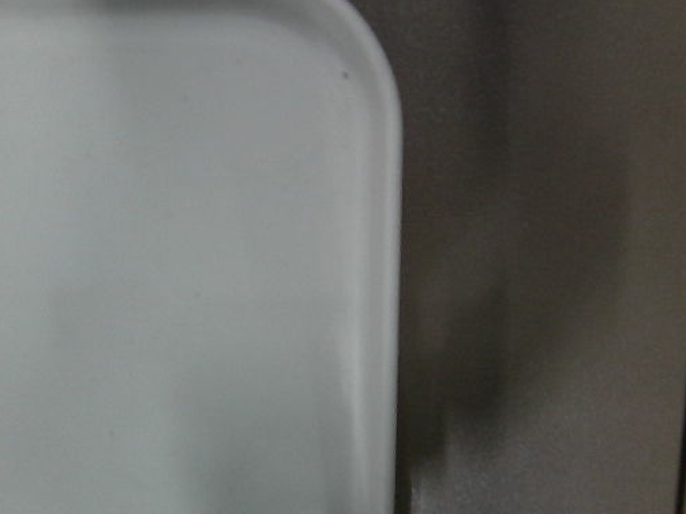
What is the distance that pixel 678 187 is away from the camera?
5.66 inches

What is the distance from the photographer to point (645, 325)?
0.498ft

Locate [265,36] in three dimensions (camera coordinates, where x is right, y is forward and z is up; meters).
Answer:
(-0.017, 0.134, 0.048)

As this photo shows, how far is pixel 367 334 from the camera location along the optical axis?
0.495 ft

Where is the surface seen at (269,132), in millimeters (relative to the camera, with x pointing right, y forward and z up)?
(-16, 139, 28)

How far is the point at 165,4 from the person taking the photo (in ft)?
0.430

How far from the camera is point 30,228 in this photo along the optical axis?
0.473 ft

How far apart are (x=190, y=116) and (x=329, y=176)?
0.034 meters

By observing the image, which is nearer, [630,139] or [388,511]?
[630,139]

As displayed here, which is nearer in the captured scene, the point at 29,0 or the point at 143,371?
the point at 29,0

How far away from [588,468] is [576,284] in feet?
0.158

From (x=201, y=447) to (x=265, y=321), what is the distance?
0.037 meters

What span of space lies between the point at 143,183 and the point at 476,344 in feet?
0.283

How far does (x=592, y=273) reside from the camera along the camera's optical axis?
5.84 inches

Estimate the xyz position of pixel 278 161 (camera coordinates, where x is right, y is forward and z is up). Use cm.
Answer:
(-1.5, 14.1, 2.2)

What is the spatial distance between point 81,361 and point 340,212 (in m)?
0.073

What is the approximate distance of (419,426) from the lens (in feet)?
0.515

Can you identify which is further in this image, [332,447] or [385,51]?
[332,447]

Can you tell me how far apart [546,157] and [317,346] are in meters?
0.069

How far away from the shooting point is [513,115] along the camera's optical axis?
0.457 ft

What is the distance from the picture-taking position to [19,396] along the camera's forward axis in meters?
0.154
